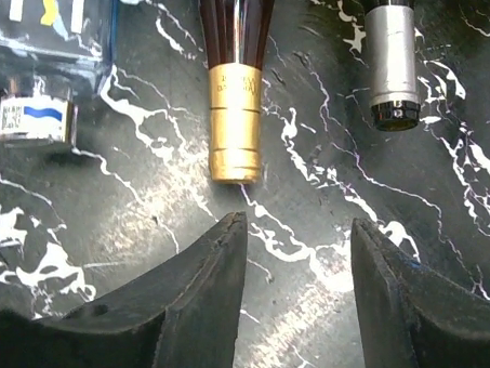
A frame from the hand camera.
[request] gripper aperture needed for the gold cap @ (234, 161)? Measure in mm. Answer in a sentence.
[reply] The true width of the gold cap @ (234, 161) is 27 mm.
